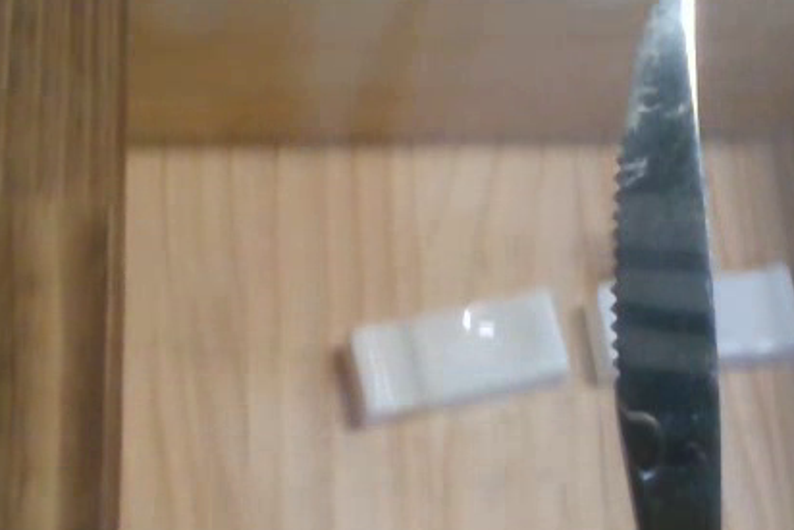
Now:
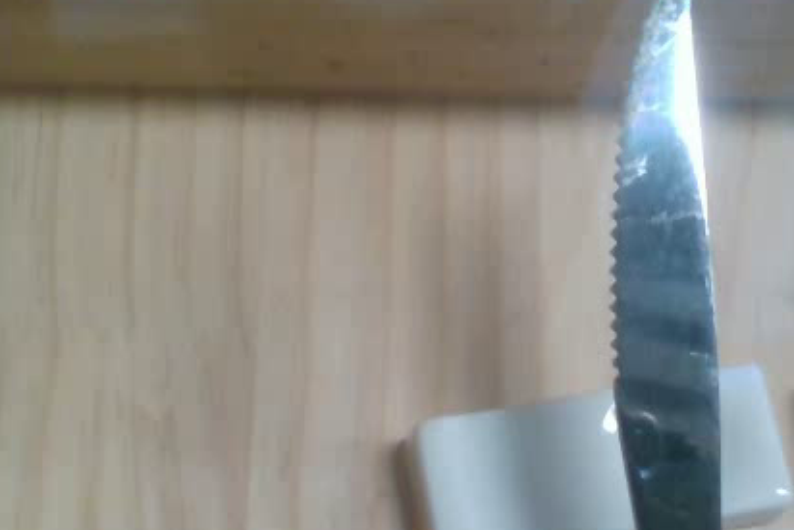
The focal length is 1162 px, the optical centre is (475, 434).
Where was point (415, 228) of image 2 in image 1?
[341, 220]
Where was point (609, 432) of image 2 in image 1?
[462, 332]
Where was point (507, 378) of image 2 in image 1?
[402, 308]
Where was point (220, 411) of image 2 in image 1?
[228, 333]
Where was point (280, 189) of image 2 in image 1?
[256, 199]
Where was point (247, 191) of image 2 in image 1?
[236, 200]
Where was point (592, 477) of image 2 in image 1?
[453, 358]
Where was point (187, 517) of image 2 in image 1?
[213, 395]
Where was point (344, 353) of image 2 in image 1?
[302, 296]
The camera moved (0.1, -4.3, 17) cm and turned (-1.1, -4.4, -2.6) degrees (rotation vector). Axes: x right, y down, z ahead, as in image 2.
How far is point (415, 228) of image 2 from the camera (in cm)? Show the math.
Match in image 1: (341, 220)
Lens distortion: small
With the camera's turn undone = (341, 220) rotated by (1.1, 4.4, 2.6) degrees = (441, 194)
Parallax in y = 194 - 228 = -34 px
Pixels from centre = 194 - 434 = -240 px
Depth = (focal length * move down - pixels from centre * move ahead) / parallax = (1162 * (-4.3) - (-240) * 17) / (-34) = (-4996.6 - (-4080)) / (-34) = -916.6 / (-34) = 27.0 cm
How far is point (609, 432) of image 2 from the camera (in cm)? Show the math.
Match in image 1: (462, 332)
Lens distortion: small
With the camera's turn undone = (462, 332) rotated by (1.1, 4.4, 2.6) degrees = (557, 311)
Parallax in y = 311 - 432 = -121 px
Pixels from centre = 311 - 434 = -123 px
Depth = (focal length * move down - pixels from centre * move ahead) / parallax = (1162 * (-4.3) - (-123) * 17) / (-121) = (-4996.6 - (-2091)) / (-121) = -2905.6 / (-121) = 24.0 cm
